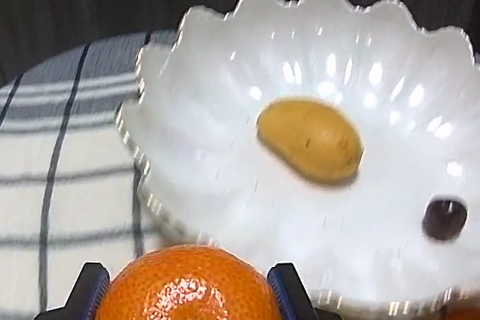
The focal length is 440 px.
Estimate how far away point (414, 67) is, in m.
0.324
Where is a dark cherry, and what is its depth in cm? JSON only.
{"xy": [443, 217], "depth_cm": 23.3}
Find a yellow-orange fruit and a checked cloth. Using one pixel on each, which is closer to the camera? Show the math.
Yellow-orange fruit: at (309, 141), depth ≈ 26.7 cm
Checked cloth: at (23, 192), depth ≈ 29.7 cm
Compare the depths: 26.7 < 29.7
Closer: yellow-orange fruit
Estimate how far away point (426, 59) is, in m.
0.318
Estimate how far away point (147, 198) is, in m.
0.202
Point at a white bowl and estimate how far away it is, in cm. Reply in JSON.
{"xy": [192, 78], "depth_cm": 31.6}
